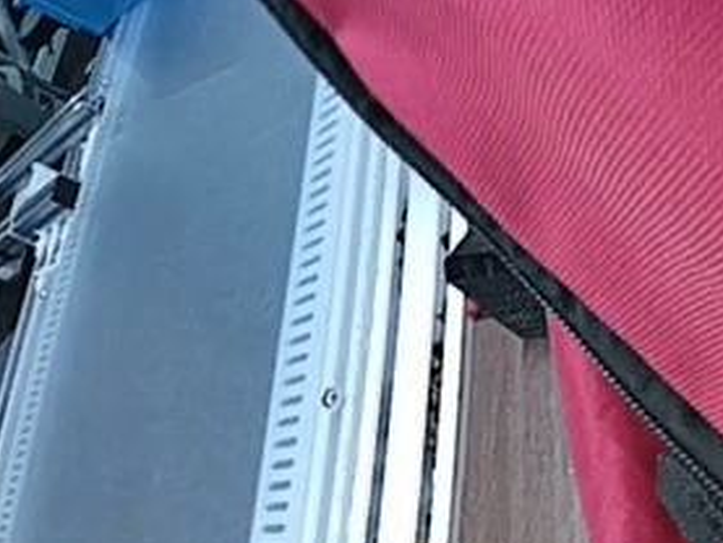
Question: What depth does the camera see point <384, 309> at? Report lengths in mm.
Answer: 418

Question: Please tell me the depth of point <369, 204> as seen from the camera. Report lengths in mm.
Answer: 452

Question: From this vantage point, how far off is point <207, 147>? Report lengths in mm.
Answer: 635

Question: In terms of distance from the camera, does point <225, 398> exceed point <63, 244>?
Answer: No

Question: From this vantage point, how far off is point <309, 283>? Report lengths in mm.
Answer: 470

Question: Would you say point <319, 382> sits under 830 millimetres away from the camera?
Answer: Yes

Question: Distance, point <207, 147> to point <63, 244>? Report lengths in mm.
Answer: 248

